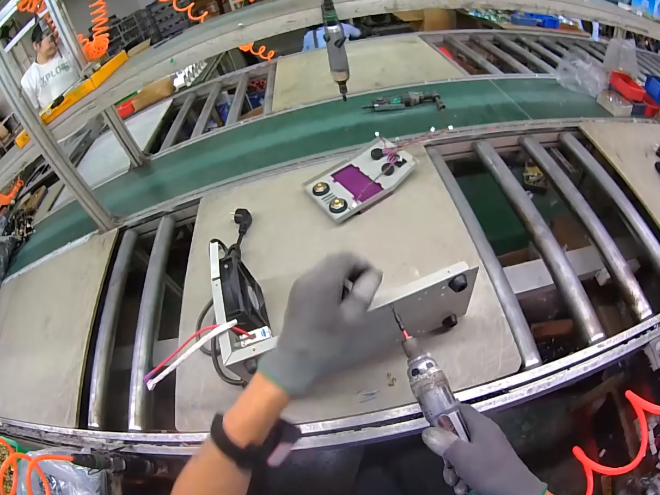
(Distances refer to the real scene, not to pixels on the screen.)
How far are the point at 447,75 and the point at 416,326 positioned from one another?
39.53 inches

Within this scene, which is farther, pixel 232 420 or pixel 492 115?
pixel 492 115

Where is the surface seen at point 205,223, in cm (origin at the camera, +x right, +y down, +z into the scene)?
(-30.4, -6.0, 77.7)

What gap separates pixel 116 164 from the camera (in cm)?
123.2

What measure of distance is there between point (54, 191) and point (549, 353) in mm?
2250

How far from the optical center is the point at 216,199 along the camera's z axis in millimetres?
828

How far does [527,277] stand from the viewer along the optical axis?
2.545 ft

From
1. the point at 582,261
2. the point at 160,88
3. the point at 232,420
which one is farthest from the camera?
the point at 160,88

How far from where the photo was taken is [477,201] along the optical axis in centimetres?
176.9

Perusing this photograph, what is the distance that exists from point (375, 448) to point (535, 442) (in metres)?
0.925

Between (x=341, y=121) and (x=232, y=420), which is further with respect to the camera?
(x=341, y=121)

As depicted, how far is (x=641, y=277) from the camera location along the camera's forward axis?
93.1 centimetres

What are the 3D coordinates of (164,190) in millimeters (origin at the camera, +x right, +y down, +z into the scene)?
(-580, -205, 1056)

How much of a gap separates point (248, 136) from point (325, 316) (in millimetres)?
916

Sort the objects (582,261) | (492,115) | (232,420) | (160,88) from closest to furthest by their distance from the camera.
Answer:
(232,420) → (582,261) → (492,115) → (160,88)

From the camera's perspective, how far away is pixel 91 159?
1.423 meters

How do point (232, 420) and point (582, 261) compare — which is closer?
point (232, 420)

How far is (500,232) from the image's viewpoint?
70.40 inches

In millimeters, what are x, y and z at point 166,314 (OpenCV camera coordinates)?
(-597, 232, 1091)

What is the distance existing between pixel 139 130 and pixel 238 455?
1.592 m

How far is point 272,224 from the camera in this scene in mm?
730

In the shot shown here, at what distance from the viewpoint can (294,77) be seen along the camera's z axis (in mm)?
1230

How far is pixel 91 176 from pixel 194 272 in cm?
107.5
